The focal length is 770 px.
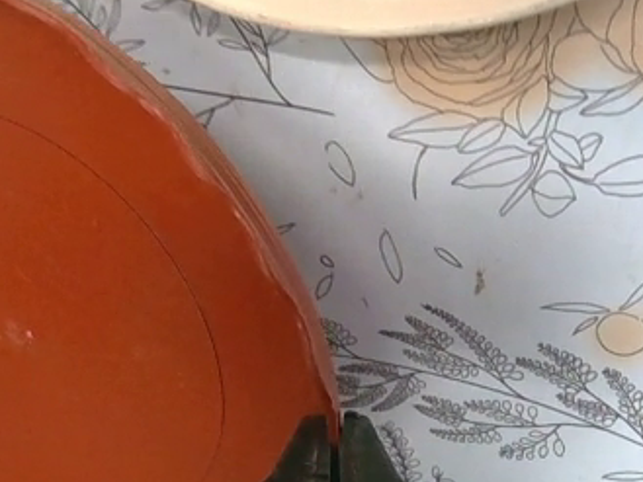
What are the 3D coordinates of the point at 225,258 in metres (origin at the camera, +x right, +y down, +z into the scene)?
(-0.017, 0.003, 0.137)

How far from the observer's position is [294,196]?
0.186 m

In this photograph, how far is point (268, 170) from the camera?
0.611 ft

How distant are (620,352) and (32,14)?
0.445 feet

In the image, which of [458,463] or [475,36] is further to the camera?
[458,463]

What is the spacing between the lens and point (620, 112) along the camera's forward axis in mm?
155

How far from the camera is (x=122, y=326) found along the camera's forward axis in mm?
157

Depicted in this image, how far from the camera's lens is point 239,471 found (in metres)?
0.160

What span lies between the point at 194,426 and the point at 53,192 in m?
0.055

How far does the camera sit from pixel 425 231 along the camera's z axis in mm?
177

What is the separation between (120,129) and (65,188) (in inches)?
0.82

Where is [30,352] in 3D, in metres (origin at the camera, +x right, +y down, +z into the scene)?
(-0.065, 0.025, 0.172)

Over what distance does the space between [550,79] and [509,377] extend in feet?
0.229

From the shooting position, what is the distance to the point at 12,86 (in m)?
0.140

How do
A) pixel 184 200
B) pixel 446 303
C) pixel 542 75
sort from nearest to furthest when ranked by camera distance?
pixel 184 200
pixel 542 75
pixel 446 303

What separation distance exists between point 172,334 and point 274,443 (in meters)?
0.030

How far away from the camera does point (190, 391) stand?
15.6 cm

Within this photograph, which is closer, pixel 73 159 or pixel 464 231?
pixel 73 159

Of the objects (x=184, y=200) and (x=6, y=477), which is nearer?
(x=184, y=200)

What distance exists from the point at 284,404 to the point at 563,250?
7.0 centimetres

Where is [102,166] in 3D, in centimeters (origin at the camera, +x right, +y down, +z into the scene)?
(-3.9, -1.3, 14.0)

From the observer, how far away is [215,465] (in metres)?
0.162

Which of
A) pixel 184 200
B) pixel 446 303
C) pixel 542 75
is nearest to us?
pixel 184 200
